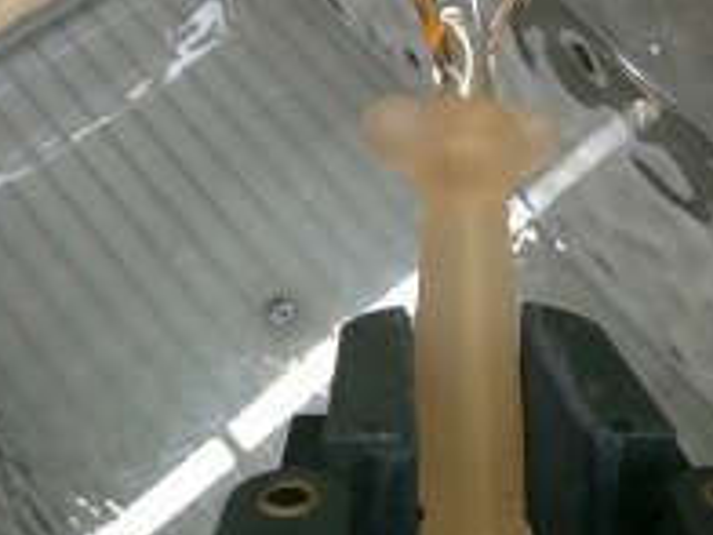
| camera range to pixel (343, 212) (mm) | 228 |
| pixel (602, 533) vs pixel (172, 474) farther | pixel (172, 474) |
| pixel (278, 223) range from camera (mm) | 227 |
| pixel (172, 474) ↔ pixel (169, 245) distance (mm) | 63 |
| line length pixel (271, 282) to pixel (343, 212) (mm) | 29 |
